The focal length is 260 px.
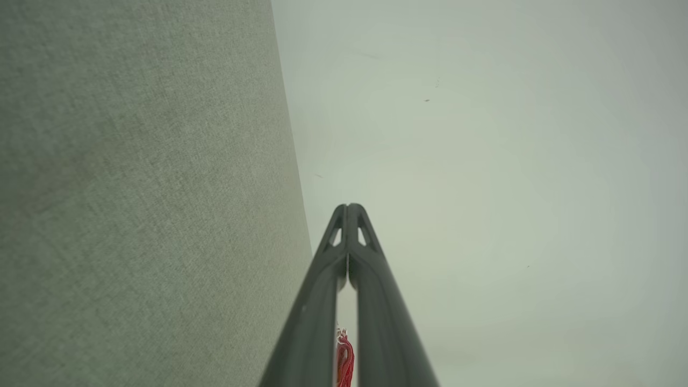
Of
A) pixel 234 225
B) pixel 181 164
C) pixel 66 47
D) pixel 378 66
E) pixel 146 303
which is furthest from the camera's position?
pixel 378 66

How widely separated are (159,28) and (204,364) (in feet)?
0.838

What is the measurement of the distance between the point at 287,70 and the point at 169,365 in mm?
509

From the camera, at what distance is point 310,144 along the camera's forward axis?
56.8 centimetres

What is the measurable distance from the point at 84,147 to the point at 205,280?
0.130 metres

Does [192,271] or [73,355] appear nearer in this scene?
[73,355]

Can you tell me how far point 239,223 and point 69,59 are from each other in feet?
0.589

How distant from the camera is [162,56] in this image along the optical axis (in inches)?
6.55

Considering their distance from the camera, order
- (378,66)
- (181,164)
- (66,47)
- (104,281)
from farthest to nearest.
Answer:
(378,66)
(181,164)
(104,281)
(66,47)

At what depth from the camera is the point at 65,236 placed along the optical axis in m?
0.112

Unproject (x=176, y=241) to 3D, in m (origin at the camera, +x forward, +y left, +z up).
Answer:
(0.181, 0.119, -0.025)

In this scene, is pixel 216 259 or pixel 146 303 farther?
pixel 216 259

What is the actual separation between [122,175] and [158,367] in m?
0.128

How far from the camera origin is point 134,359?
147 millimetres

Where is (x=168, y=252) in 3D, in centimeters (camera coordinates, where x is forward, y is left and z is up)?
(17.3, 12.0, -3.3)

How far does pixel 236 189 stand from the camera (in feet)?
0.867

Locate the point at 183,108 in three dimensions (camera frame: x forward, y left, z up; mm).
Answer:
(188, 119, 72)

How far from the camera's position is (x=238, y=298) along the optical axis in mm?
263

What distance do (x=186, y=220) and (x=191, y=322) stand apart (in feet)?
0.262

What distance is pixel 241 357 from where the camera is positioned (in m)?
0.274

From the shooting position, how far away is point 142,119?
152 mm

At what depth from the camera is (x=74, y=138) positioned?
4.53 inches

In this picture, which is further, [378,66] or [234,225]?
[378,66]
